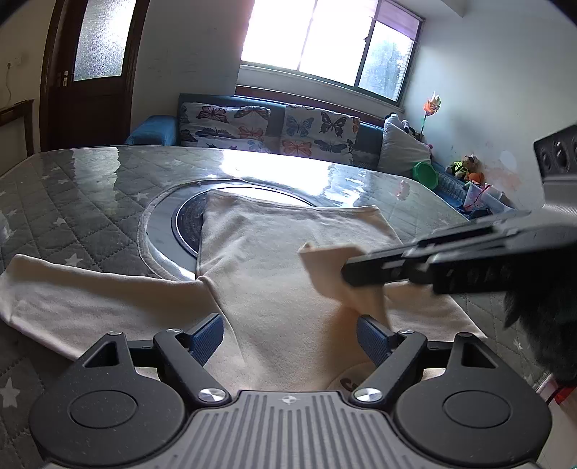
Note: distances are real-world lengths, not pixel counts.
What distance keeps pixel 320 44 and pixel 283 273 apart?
9.638 ft

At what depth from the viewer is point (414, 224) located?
0.49 metres

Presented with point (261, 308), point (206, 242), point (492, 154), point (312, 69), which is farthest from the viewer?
point (312, 69)

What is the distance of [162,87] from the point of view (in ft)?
4.87

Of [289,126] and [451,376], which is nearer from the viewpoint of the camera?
[451,376]

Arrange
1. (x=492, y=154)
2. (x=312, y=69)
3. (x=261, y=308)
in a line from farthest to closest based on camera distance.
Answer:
1. (x=312, y=69)
2. (x=492, y=154)
3. (x=261, y=308)

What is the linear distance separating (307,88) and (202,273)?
8.879 ft

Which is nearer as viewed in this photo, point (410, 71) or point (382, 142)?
point (382, 142)

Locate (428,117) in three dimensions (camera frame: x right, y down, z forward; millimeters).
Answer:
(1526, -1498, 2398)

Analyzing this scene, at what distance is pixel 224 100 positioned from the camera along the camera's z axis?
1.61 meters

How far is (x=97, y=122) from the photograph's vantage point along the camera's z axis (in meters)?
1.53

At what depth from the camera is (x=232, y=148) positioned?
1.55 m

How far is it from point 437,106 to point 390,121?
576 mm

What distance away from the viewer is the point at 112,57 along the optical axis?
4.512ft

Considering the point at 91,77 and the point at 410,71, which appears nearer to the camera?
the point at 91,77

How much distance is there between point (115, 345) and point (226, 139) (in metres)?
1.68

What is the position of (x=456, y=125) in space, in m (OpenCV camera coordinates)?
(1.654, -1.280, 2.077)

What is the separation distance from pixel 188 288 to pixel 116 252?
0.374ft

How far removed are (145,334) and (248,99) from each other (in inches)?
75.36

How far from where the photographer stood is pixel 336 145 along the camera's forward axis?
1902 mm

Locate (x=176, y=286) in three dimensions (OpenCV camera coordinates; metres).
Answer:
(-0.093, 0.027, 0.207)

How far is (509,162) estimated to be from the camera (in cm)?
159.4

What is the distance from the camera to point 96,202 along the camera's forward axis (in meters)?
0.31
